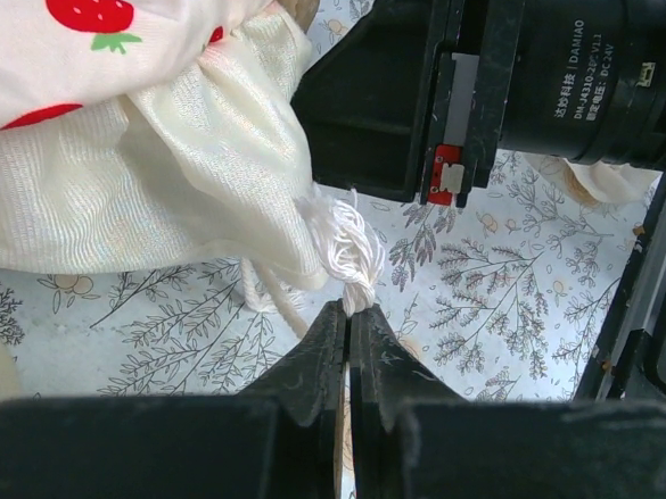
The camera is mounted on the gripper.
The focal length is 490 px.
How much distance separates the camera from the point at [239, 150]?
Roughly 13.4 centimetres.

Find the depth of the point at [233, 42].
Roughly 14.0 centimetres.

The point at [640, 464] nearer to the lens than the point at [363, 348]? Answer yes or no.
Yes.

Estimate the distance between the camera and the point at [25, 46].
Roughly 9.4 centimetres.

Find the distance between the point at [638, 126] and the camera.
Roughly 14.8 centimetres.

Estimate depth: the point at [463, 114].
Roughly 15.4 centimetres.

